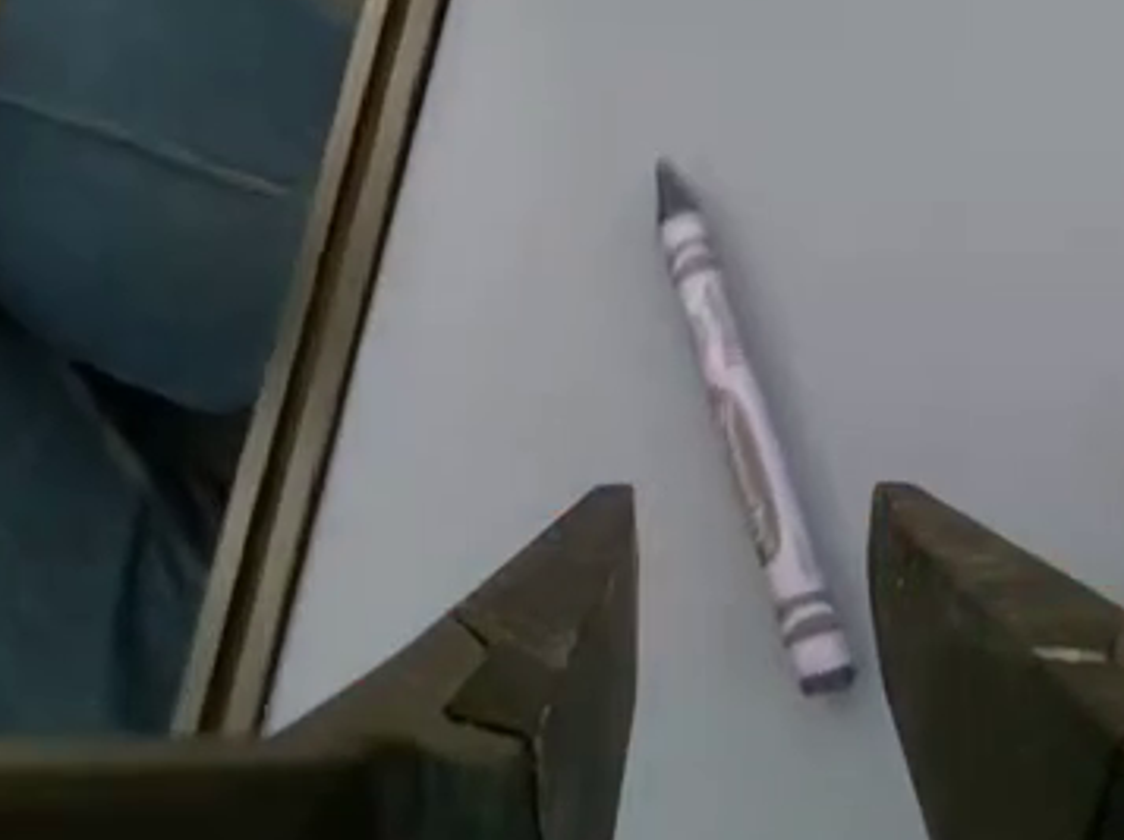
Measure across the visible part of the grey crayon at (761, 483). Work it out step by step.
Real size: about 9.3 cm
Edges: (656, 167), (831, 692)
Size in the image = sqrt((831 - 656)^2 + (692 - 167)^2) = 553 px
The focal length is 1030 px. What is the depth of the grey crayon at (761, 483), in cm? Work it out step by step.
Distance = focal length * real size / size in the image = 1030 * 9.3 / 553 = 17.3 cm
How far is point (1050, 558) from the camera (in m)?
0.146
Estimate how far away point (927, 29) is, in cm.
17.2
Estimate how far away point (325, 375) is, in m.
0.202
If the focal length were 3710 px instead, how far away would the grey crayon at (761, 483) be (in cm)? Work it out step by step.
Distance = focal length * real size / size in the image = 3710 * 9.3 / 553 = 62.4 cm
